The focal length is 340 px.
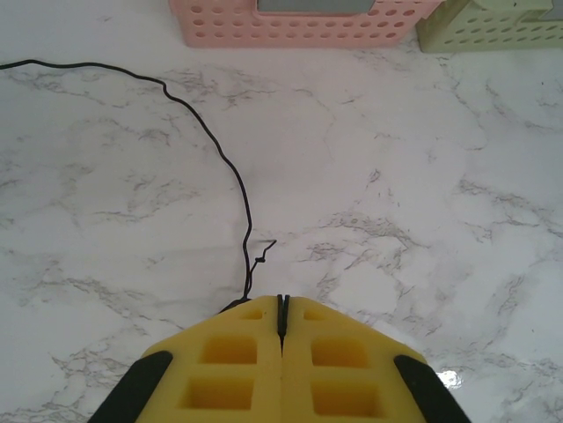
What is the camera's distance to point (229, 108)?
0.955 feet

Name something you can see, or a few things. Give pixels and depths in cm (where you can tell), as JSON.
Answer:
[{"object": "white marble desk", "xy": [422, 203], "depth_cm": 30.4}, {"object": "thin black wire", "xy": [244, 196]}]

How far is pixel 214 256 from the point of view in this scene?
274 mm

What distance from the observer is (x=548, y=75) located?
1.115 ft

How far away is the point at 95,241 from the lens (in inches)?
10.35

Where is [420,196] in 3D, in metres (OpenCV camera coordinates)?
(0.126, -0.013, 0.304)

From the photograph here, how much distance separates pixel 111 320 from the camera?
0.843 feet

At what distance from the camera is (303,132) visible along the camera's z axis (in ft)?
0.975

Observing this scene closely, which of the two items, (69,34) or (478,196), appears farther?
(478,196)

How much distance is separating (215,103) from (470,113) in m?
0.237

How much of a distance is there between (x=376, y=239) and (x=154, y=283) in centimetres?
18.5

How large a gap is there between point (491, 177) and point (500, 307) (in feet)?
0.386

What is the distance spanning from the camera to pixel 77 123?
0.273 m

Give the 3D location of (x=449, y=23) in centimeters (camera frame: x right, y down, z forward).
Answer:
(13.8, -15.2, 27.6)

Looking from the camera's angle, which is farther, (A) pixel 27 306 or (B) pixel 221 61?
(B) pixel 221 61

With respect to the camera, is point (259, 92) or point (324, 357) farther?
point (259, 92)

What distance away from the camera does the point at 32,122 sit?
0.268m

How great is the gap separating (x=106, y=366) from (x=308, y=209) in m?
0.196
